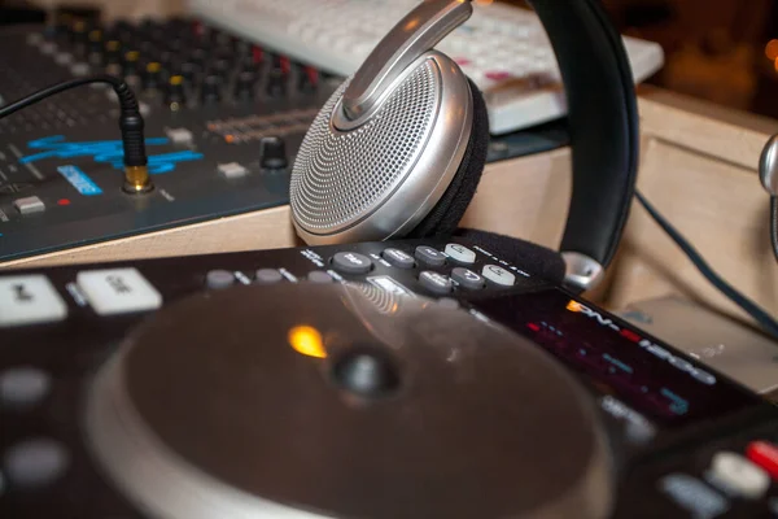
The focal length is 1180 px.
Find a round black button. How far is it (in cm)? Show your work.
Location: (366, 373)
Opposite edges: (333, 367), (398, 379)
Size in the image = sqrt((398 - 333)^2 + (379 - 367)^2) = 66 px
Actual size ≈ 1.8 cm
Distance from the camera = focal length * actual size / size in the image = 1180 * 1.8 / 66 = 32.2 cm
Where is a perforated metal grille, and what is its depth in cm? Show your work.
Location: (362, 155)
Opposite edges: (297, 219), (437, 82)
Size in the image = sqrt((437 - 297)^2 + (219 - 82)^2) = 196 px
Actual size ≈ 7.0 cm
Distance from the camera = focal length * actual size / size in the image = 1180 * 7.0 / 196 = 42.1 cm
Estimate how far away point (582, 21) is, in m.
0.475
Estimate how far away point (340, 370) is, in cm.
31.7
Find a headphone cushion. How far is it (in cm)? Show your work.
Location: (460, 178)
Opposite edges: (437, 235), (483, 96)
Size in the image = sqrt((483 - 437)^2 + (235 - 96)^2) = 146 px
Actual size ≈ 5.2 cm
Distance from the camera = focal length * actual size / size in the image = 1180 * 5.2 / 146 = 42.0 cm
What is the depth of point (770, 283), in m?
0.541
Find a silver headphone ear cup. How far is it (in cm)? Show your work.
Location: (383, 158)
Opposite edges: (300, 235), (466, 81)
Size in the image = sqrt((466 - 300)^2 + (235 - 81)^2) = 226 px
Actual size ≈ 8.0 cm
Distance from the camera = focal length * actual size / size in the image = 1180 * 8.0 / 226 = 41.8 cm
